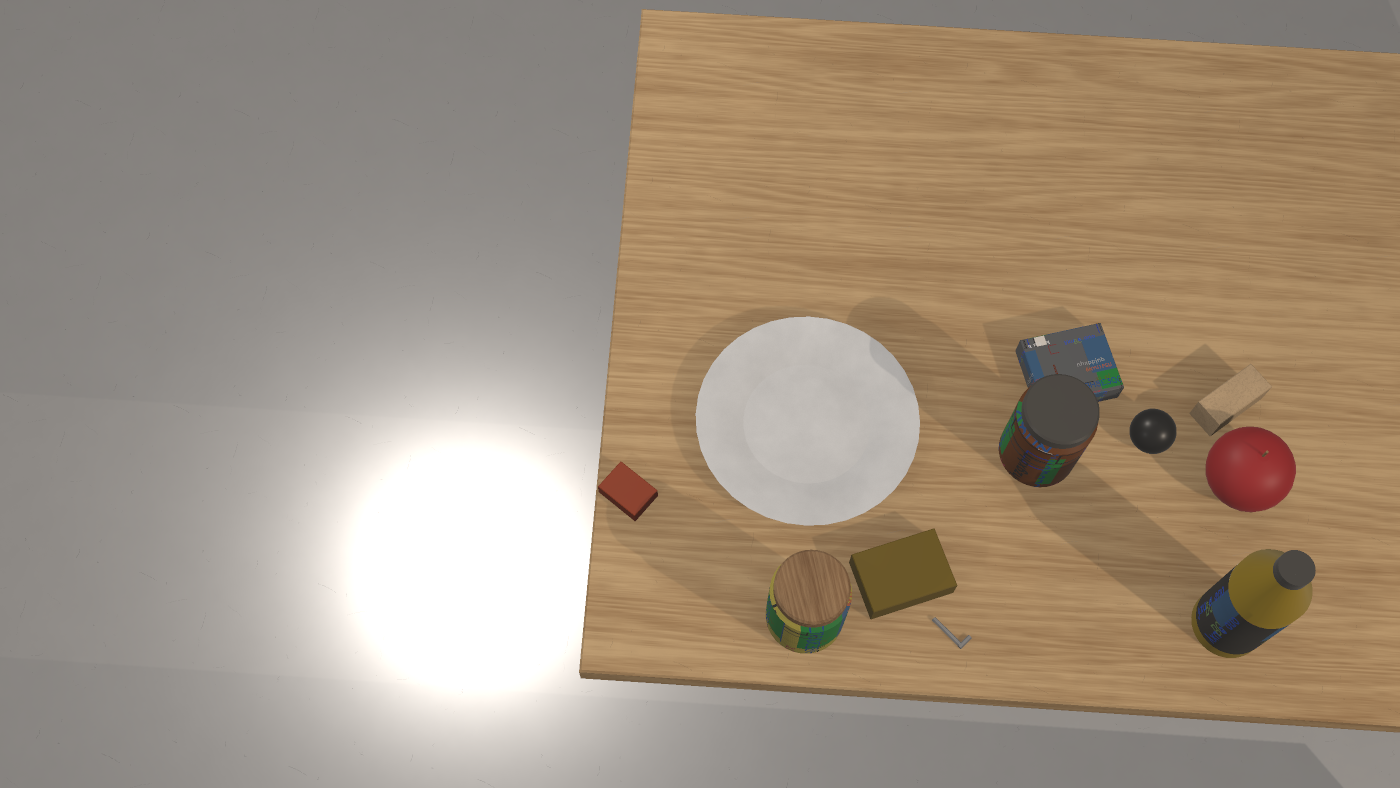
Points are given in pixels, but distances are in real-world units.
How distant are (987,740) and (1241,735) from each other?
348mm

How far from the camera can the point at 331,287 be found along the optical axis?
242.7 centimetres

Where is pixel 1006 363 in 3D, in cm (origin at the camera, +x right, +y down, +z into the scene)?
(29.7, -3.0, 154.8)

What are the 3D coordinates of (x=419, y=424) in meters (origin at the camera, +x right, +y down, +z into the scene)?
(-0.412, 0.045, 2.344)

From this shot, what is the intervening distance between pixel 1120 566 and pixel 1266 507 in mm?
141

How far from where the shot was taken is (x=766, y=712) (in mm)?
2187

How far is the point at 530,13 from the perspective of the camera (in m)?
2.619

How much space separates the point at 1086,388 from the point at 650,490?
1.327 feet

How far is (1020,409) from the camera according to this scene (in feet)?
4.676

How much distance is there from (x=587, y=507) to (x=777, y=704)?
1.280 feet

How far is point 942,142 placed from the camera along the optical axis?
1.642 meters

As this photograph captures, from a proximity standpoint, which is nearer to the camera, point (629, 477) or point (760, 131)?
point (629, 477)

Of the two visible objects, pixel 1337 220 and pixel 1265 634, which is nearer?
pixel 1265 634

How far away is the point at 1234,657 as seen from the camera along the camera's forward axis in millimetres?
1438

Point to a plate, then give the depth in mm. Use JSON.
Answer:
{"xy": [807, 421], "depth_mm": 1519}

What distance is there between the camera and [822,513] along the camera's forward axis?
1.473m

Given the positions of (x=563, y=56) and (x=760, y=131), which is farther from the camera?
(x=563, y=56)

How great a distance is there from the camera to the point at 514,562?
7.432 feet

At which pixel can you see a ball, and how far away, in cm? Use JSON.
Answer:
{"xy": [1153, 431], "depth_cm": 147.9}
